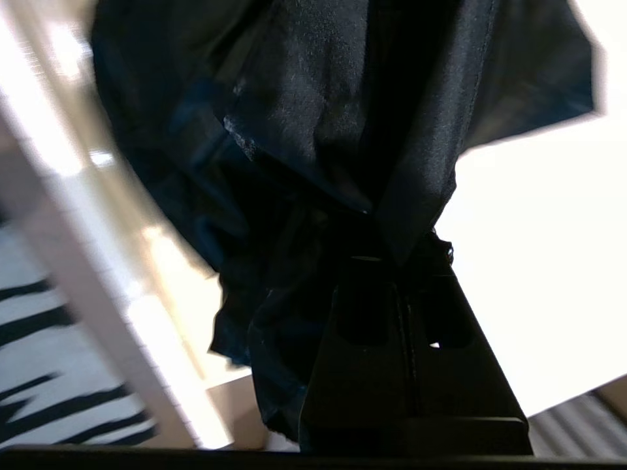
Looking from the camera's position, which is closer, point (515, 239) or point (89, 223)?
point (89, 223)

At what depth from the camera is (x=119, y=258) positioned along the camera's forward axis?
27.0 cm

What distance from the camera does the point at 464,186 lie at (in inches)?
11.88

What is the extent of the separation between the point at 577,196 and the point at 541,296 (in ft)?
0.333

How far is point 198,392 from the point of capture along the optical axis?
337 mm

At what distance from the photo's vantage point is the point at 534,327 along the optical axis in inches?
15.63

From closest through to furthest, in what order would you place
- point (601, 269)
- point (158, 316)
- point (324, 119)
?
1. point (324, 119)
2. point (158, 316)
3. point (601, 269)

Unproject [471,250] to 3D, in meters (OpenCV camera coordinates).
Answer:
(0.128, 0.013, 0.332)

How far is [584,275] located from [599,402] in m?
0.445

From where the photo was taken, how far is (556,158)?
31.2 centimetres

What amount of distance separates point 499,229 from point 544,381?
0.755 feet

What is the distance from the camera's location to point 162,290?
0.982ft

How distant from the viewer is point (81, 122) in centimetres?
24.4

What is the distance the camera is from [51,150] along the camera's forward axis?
237 millimetres

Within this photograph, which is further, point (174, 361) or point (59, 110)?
point (174, 361)

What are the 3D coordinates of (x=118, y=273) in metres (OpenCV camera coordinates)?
(-0.120, 0.024, 0.271)

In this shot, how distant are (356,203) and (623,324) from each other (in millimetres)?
475
